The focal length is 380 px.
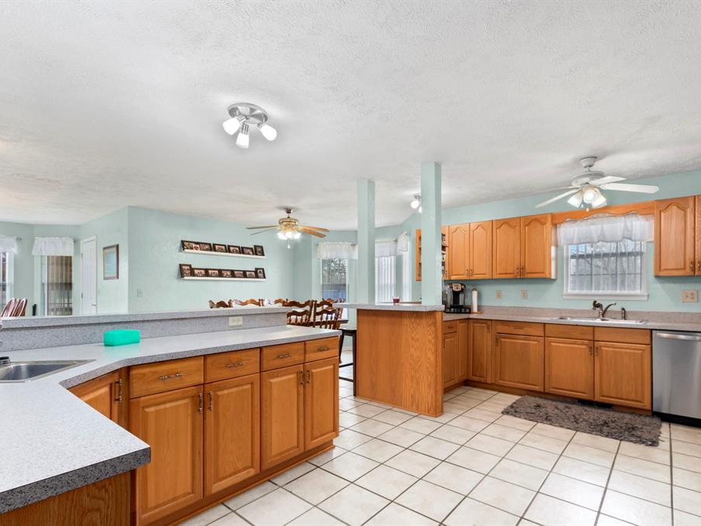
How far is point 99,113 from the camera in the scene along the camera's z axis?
105 inches

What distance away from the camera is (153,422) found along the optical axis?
1895mm

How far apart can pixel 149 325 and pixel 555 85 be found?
9.38 ft

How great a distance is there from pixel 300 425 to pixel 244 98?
7.00ft

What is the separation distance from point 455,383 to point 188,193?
13.2ft

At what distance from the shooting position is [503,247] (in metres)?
4.81

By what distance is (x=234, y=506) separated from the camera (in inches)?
84.9

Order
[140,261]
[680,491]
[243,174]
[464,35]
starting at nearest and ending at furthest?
[464,35], [680,491], [243,174], [140,261]

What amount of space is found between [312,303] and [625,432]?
3642mm

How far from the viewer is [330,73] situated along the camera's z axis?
7.01 feet

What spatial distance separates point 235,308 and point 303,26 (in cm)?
195

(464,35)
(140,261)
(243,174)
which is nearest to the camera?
(464,35)

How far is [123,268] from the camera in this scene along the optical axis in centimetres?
578

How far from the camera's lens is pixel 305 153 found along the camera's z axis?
345 cm

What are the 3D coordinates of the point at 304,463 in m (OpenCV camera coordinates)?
(-0.31, 1.37, 2.65)

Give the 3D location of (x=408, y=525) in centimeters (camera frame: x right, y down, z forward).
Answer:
(30, 135, 197)

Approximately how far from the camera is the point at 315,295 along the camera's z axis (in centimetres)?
786

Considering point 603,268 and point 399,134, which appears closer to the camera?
point 399,134

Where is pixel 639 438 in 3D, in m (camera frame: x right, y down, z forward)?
(2.31, 1.40, 3.01)

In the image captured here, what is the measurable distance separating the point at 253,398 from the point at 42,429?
1.40m

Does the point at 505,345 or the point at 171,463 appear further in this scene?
the point at 505,345

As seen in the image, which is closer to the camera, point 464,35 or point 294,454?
point 464,35

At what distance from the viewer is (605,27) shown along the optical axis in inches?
67.9
